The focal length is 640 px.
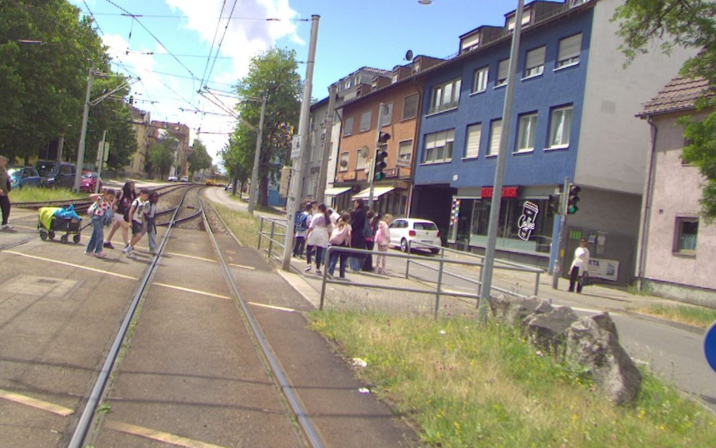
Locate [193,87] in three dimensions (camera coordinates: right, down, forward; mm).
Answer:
(-8255, -6610, 31433)

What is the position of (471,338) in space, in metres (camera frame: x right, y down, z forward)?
(1.28, 1.27, 7.77)

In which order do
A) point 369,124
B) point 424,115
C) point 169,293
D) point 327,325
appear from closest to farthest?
point 327,325 < point 169,293 < point 424,115 < point 369,124

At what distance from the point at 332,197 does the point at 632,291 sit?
33304 mm

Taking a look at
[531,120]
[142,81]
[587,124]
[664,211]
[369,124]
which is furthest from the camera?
[369,124]

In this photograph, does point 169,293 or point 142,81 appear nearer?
point 169,293

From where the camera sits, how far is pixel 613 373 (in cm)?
594

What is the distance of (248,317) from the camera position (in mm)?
8383

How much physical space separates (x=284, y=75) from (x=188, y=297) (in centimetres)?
5227

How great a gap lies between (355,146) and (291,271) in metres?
36.9

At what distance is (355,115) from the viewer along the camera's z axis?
5082 centimetres

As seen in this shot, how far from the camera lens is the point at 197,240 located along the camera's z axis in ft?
60.6

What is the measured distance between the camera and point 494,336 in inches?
307

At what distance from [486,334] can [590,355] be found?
2021mm

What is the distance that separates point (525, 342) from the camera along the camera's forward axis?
7158 mm

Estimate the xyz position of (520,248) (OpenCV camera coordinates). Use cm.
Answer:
(675, 98, 2867)

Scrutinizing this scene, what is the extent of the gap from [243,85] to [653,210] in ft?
158

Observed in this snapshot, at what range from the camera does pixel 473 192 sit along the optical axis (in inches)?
1304

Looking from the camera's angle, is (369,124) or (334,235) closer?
(334,235)

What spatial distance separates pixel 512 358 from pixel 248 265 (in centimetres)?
846

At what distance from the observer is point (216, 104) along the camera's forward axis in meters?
36.5

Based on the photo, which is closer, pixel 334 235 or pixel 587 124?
pixel 334 235

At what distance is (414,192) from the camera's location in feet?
128
